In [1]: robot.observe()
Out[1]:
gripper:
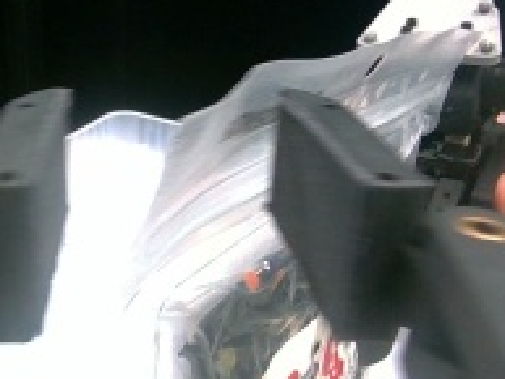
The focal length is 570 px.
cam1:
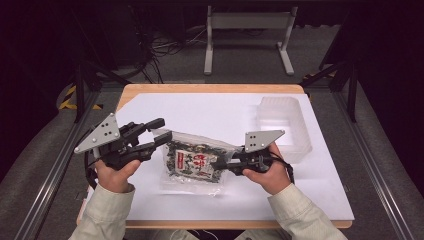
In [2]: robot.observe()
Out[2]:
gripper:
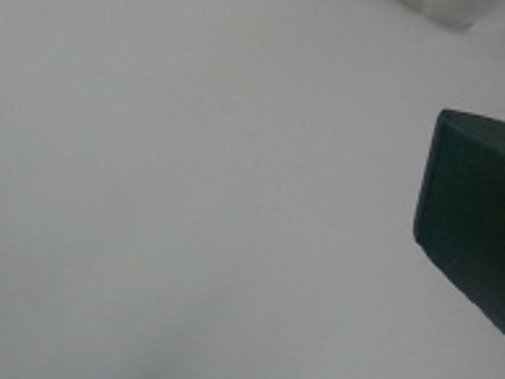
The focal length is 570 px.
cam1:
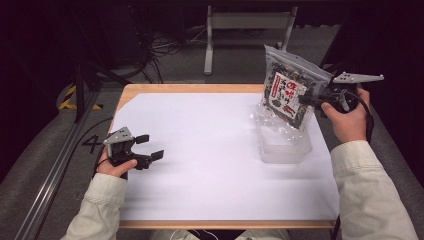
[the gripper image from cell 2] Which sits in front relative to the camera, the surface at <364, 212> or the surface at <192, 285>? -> The surface at <192, 285> sits closer.
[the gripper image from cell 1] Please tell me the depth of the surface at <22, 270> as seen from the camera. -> Maybe 8.3 cm.
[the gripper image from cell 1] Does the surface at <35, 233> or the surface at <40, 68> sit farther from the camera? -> Probably the surface at <40, 68>.
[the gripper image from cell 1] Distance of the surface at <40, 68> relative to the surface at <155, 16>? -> They're about 36.6 cm apart.
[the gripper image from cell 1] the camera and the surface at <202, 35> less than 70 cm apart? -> no
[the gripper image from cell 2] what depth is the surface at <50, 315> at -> 17.2 cm from the camera.
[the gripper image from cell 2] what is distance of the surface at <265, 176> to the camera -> About 24.7 cm.
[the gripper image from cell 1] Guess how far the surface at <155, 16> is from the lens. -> It's roughly 117.4 cm from the lens.
